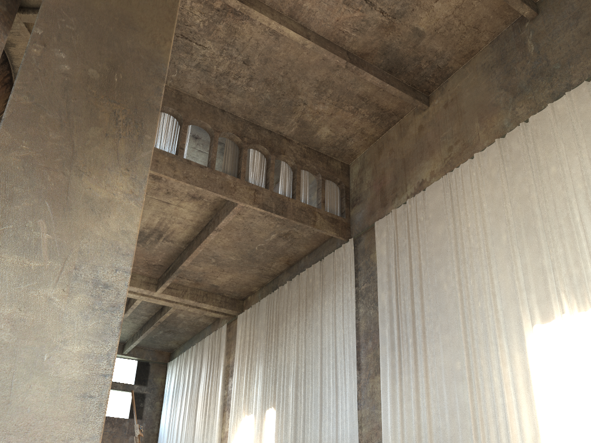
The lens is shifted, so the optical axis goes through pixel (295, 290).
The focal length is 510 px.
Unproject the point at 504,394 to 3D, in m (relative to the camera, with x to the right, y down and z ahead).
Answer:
(3.74, 1.88, 9.08)

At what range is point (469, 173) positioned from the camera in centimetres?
1119

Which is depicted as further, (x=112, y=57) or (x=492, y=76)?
(x=492, y=76)

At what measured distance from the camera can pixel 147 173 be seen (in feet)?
13.8

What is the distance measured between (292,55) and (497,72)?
4.80 meters

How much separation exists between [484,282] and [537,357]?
1.98 metres

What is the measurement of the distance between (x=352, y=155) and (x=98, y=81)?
40.2ft

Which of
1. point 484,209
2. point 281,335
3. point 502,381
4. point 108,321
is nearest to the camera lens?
point 108,321

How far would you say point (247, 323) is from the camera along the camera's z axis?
19696 millimetres

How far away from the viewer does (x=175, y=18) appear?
4946mm

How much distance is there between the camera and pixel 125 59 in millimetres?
4466

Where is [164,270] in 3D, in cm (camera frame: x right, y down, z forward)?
(-479, -73, 1857)

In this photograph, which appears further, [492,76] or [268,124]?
[268,124]

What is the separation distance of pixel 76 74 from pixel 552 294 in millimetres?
7988

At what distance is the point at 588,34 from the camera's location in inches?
379

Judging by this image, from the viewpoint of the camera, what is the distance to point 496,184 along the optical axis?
1049 centimetres

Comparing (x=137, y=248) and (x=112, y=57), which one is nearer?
(x=112, y=57)

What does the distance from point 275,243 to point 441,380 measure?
781 centimetres

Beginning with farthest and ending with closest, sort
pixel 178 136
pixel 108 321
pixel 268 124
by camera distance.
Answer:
pixel 268 124, pixel 178 136, pixel 108 321

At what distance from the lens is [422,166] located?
13.0 metres

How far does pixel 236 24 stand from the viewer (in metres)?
11.7

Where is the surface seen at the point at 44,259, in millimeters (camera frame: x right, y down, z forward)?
(-1747, -210, 3524)

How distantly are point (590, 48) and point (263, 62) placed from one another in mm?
7132
